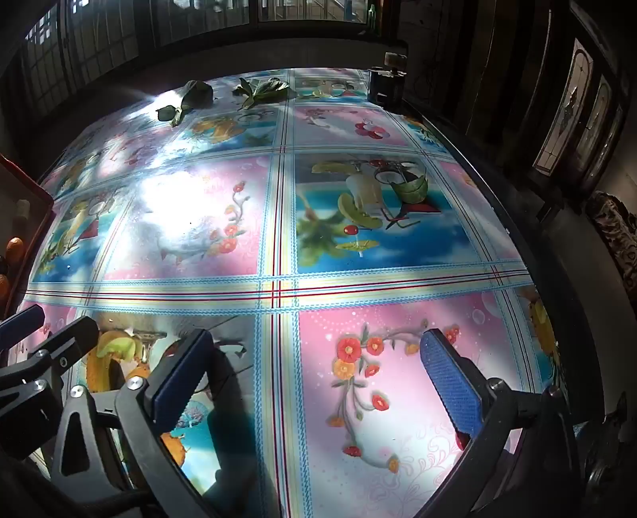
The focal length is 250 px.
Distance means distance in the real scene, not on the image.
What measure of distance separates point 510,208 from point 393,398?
189mm

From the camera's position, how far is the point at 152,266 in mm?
136

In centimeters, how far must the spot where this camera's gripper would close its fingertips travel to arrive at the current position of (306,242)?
5.3

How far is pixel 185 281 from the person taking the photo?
131 millimetres

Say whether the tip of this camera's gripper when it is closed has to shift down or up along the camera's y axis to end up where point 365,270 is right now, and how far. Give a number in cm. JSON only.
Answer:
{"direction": "up", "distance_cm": 3.2}

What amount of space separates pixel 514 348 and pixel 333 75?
50.4 cm

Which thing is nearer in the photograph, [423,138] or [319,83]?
[423,138]

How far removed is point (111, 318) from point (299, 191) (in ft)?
0.52

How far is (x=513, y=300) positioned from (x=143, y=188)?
319 mm

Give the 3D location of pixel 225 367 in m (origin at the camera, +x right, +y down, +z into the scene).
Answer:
(-0.043, 0.050, 0.103)

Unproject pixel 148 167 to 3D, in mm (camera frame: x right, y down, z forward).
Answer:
(-182, -104, 208)

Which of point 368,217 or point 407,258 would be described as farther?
point 368,217

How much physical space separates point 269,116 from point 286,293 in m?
0.25

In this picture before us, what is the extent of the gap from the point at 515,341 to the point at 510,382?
1.04 inches

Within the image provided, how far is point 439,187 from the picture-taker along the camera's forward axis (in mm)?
186

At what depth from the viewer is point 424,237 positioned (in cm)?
15.1

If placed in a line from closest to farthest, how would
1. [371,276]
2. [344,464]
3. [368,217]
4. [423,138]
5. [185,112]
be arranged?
[344,464] < [371,276] < [368,217] < [423,138] < [185,112]

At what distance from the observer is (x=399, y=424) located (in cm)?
8.7

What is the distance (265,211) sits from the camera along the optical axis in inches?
6.45

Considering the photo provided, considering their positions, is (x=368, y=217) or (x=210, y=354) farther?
(x=368, y=217)

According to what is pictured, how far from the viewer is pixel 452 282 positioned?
13.1 cm

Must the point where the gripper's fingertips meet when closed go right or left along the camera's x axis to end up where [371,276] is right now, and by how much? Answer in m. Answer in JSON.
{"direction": "right", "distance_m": 0.030}

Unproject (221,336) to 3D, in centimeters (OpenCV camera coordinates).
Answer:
(-4.7, 3.7, 11.3)

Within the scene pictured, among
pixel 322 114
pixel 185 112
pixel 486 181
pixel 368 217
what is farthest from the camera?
pixel 185 112

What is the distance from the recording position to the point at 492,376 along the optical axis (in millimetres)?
96

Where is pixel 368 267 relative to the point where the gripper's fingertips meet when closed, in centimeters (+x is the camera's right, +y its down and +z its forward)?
(2.9, -3.4, 0.7)

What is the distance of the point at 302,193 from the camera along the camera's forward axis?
175mm
